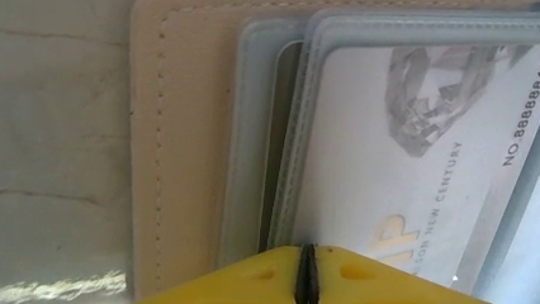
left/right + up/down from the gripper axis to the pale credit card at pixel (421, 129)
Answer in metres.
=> 0.021 metres to the right, 0.024 metres up
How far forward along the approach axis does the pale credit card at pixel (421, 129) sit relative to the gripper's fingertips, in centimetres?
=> Approx. 1.2 centimetres
